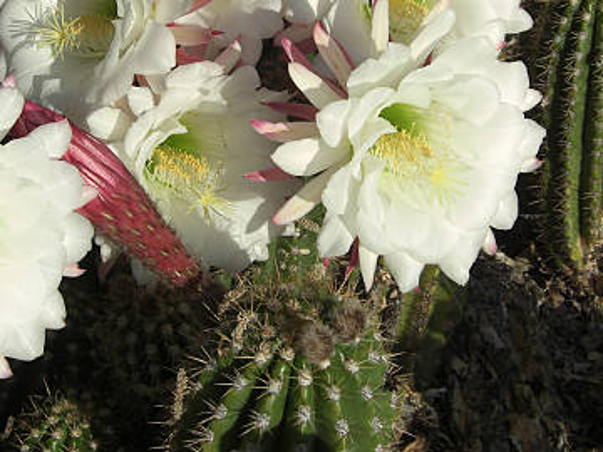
For this image, determine the depth of pixel (79, 377).
(A) 0.35 metres
(B) 0.73 metres
Answer: (B) 0.73 metres
camera distance: the green cactus stem at (588, 99) less than the white flower at (411, 151)?
(A) No
(B) Yes
Answer: (A) No
How much farther into the scene does pixel (540, 313) lie than pixel (211, 186)?
(A) 0.14 metres
(B) 0.40 metres
(C) 0.08 metres
(D) 0.23 metres
Answer: (D) 0.23 metres
how far away is pixel (228, 104) from the camera in this shot
(A) 1.01 metres
(B) 0.60 metres
Answer: (B) 0.60 metres
How far is the white flower at (411, 151) away from the green cactus stem at (588, 99)?
(A) 0.07 metres
(B) 0.29 metres
(C) 0.14 metres
Answer: (B) 0.29 metres
